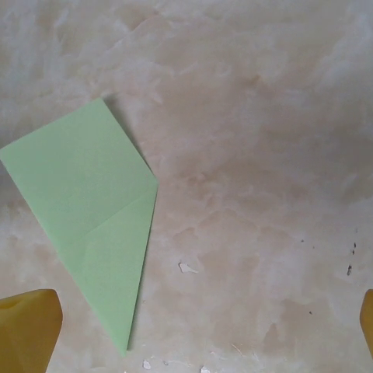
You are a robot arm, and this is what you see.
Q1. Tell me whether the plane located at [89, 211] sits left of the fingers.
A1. Yes

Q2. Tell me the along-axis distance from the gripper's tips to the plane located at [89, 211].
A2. ~16.9 cm

